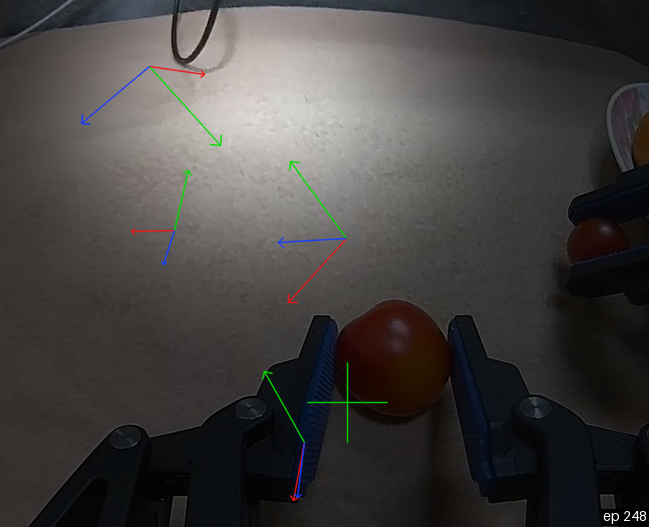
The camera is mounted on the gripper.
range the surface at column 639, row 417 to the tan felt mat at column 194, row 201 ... 19.1 cm
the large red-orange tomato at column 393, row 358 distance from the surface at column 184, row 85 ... 16.9 cm
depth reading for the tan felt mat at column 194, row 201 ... 16.0 cm
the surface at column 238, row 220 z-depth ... 15.8 cm
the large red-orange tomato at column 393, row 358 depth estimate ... 10.8 cm
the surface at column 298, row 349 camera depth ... 13.5 cm
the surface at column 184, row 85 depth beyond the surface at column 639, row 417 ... 7.3 cm
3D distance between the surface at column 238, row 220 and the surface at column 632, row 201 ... 14.8 cm
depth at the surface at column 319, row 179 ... 17.0 cm
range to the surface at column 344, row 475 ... 11.5 cm
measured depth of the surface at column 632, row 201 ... 12.5 cm
